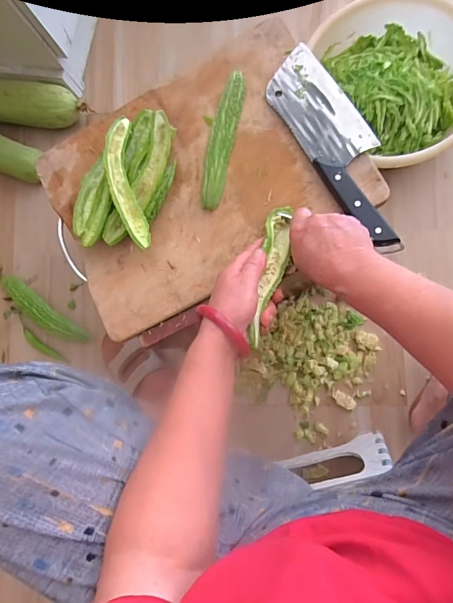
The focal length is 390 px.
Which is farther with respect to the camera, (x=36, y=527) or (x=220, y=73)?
(x=220, y=73)

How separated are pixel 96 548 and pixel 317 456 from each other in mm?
398

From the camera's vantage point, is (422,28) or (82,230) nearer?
(82,230)

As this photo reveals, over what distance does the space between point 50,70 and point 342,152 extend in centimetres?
61.6

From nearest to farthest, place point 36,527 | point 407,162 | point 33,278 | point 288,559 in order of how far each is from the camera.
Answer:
1. point 288,559
2. point 36,527
3. point 407,162
4. point 33,278

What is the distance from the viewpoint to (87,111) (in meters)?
0.799

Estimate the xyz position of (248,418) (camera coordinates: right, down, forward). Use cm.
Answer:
(4.0, 20.9, 70.1)

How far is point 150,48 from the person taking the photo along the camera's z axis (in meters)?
0.812

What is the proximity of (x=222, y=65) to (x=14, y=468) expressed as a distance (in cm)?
51.6

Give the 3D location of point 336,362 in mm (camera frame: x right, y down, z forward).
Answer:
(189, 105, 675)

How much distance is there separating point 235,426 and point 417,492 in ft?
1.272

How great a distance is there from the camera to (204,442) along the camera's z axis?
353 mm

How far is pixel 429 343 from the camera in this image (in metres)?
0.311

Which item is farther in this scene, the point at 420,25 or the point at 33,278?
the point at 33,278

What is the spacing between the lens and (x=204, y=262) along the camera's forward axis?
19.73 inches

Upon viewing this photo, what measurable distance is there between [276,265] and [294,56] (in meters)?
0.280

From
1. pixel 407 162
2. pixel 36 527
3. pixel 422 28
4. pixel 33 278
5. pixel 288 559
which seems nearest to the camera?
pixel 288 559

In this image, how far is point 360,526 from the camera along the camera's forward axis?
12.12 inches

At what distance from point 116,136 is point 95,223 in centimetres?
11.1

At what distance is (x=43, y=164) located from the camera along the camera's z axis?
547 mm

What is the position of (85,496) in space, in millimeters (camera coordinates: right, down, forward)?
(-119, 165, 331)

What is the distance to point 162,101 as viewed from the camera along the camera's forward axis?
1.744ft

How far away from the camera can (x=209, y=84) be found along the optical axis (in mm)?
521
